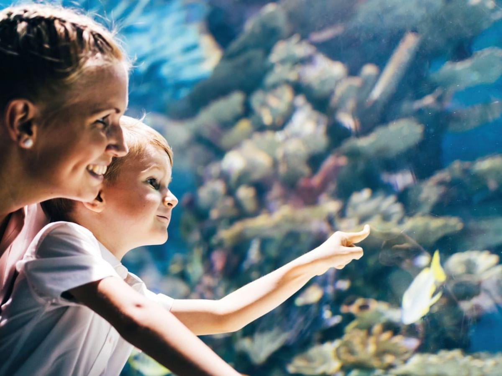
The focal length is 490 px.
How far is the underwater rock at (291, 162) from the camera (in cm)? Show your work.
Edges: (293, 137), (293, 185)
Real size ≈ 25.8 cm
Size in pixels = 185 − 137 = 48 px
Distance = focal length × real size ÷ size in pixels = 490 × 25.8 ÷ 48 = 263.4 cm
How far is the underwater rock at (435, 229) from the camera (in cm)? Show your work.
Edges: (400, 227), (463, 227)
Real size ≈ 27.6 cm
Size in pixels = 463 − 400 = 63 px
Distance = focal length × real size ÷ size in pixels = 490 × 27.6 ÷ 63 = 214.7 cm
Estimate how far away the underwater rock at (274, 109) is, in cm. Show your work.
Edges: (249, 103), (293, 103)
Real size ≈ 24.9 cm
Size in pixels = 293 − 249 = 44 px
Distance = focal length × real size ÷ size in pixels = 490 × 24.9 ÷ 44 = 277.3 cm
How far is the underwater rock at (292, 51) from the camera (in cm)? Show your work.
Edges: (269, 62), (313, 45)
Real size ≈ 26.1 cm
Size in pixels = √((313 − 269)² + (62 − 45)²) = 47 px
Distance = focal length × real size ÷ size in pixels = 490 × 26.1 ÷ 47 = 272.1 cm
